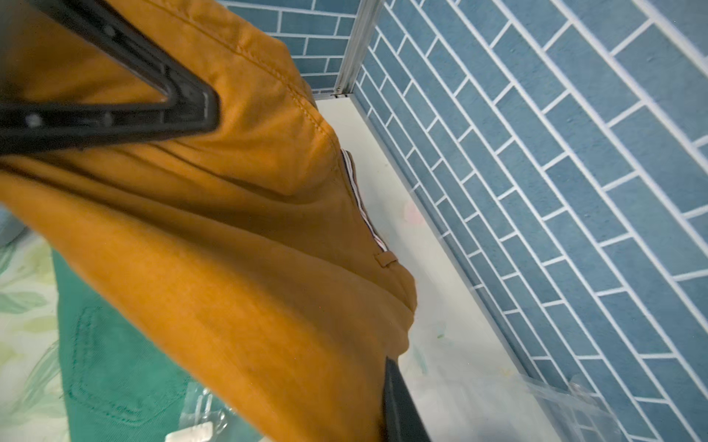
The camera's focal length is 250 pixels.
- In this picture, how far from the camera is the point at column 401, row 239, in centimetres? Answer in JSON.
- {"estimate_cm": 50.8}
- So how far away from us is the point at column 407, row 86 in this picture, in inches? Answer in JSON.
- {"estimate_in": 20.8}
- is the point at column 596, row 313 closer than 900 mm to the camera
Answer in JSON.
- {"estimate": true}
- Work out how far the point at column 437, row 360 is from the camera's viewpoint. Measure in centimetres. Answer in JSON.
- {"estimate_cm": 43.3}
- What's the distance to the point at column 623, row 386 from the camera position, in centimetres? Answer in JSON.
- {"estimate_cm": 38.0}
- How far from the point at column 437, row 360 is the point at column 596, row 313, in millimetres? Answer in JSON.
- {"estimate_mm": 255}
